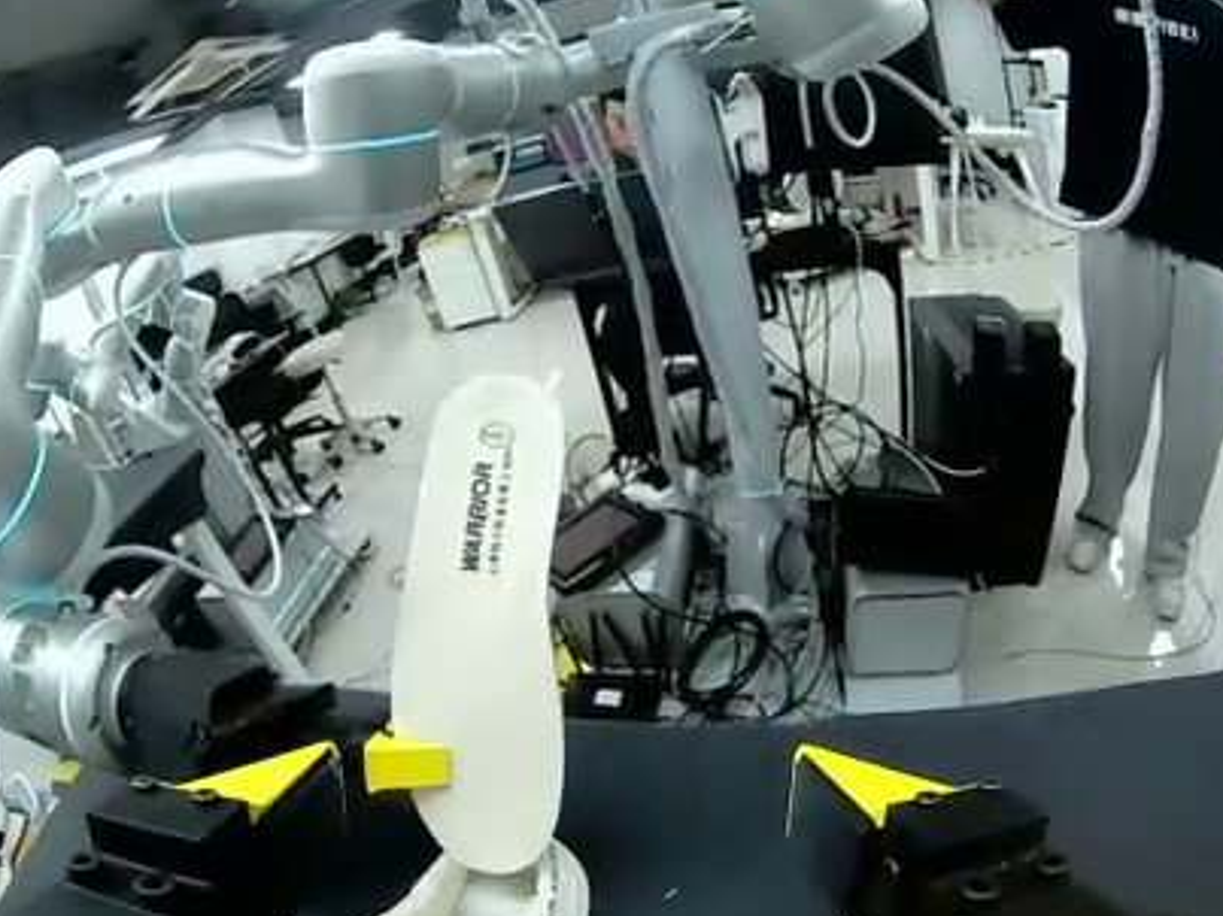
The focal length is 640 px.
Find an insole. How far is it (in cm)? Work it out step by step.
Position in the image: (474, 690)
Opposite edges: (399, 624), (547, 624)
Span in the image = 547 - 399 = 148 px
Real span ~ 7.1 cm
Distance from the camera = focal length * real span / span in the image = 640 * 7.1 / 148 = 30.7 cm
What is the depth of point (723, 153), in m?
0.806
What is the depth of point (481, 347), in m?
3.647
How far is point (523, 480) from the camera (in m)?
0.303
